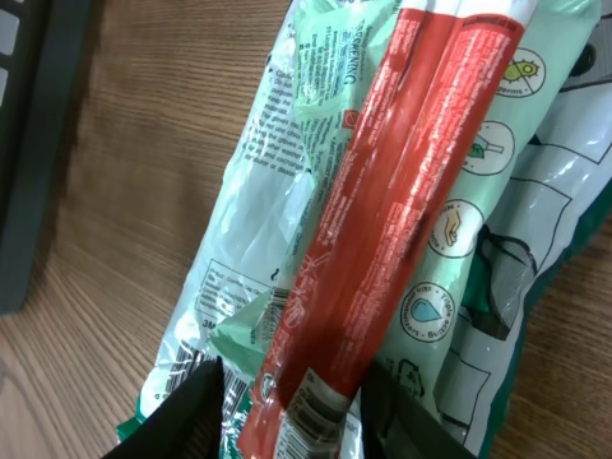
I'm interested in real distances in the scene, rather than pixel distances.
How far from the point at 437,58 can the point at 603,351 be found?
0.273 feet

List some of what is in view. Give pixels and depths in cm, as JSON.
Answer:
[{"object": "long red strip", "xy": [399, 191], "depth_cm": 8.7}]

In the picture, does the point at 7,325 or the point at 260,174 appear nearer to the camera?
the point at 260,174

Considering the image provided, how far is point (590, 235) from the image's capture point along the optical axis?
0.103 m

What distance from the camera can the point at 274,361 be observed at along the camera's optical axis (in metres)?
0.098

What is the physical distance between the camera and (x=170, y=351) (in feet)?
0.575

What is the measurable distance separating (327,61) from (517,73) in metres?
0.050

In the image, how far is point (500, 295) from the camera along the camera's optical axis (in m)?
0.103

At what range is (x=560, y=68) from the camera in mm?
92

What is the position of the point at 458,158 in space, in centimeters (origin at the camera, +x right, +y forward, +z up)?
(3.0, 8.3, 1.4)

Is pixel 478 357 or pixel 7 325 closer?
pixel 478 357

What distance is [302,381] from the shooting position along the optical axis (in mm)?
93

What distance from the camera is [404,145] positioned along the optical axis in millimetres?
88

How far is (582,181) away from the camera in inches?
3.83

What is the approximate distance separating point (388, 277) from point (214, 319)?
9.8 centimetres

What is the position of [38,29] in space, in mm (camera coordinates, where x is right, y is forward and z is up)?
(-192, 287, 143)

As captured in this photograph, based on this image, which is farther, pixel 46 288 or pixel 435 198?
pixel 46 288

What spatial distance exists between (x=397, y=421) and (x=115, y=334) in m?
0.219
